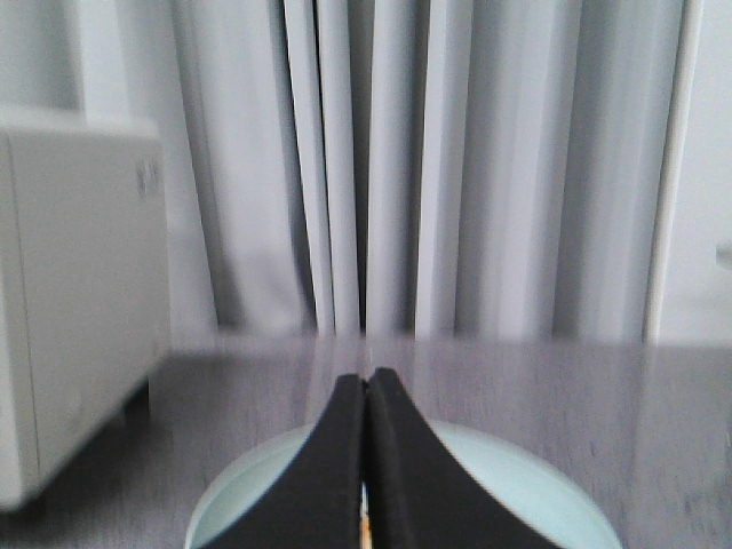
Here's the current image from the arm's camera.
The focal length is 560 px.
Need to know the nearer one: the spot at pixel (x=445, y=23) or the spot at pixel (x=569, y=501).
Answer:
The spot at pixel (x=569, y=501), it seems.
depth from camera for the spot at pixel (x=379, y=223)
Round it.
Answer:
Estimated at 63 cm.
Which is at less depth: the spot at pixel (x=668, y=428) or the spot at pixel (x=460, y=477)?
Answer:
The spot at pixel (x=460, y=477) is closest.
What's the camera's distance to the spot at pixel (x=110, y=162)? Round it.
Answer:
About 35 cm from the camera.
